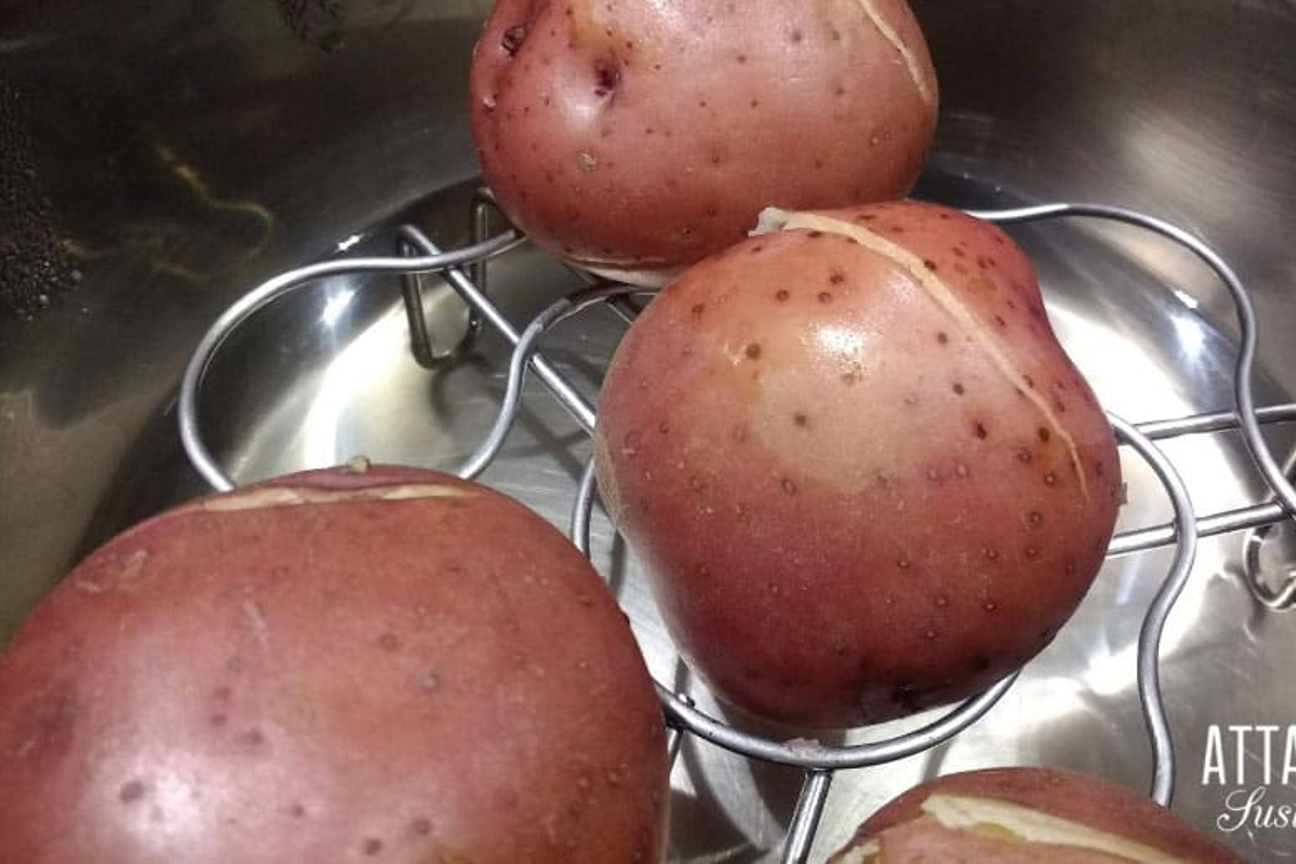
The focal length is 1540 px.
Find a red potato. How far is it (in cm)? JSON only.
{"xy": [858, 464], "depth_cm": 19.1}
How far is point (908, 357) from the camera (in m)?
0.19
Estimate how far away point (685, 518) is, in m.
0.20
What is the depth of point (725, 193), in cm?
23.2
